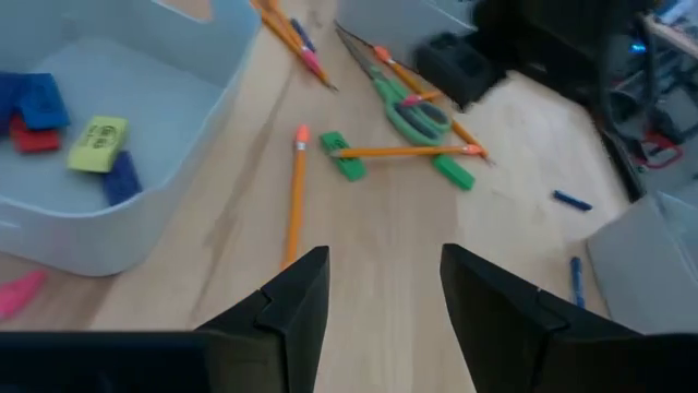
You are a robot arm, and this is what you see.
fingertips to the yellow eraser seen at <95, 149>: Left by 16.6 cm, up by 0.9 cm and forward by 11.3 cm
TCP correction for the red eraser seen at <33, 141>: Left by 20.0 cm and up by 1.4 cm
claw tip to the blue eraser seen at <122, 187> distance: 18.2 cm
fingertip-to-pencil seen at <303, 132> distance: 21.4 cm
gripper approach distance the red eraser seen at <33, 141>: 10.9 cm
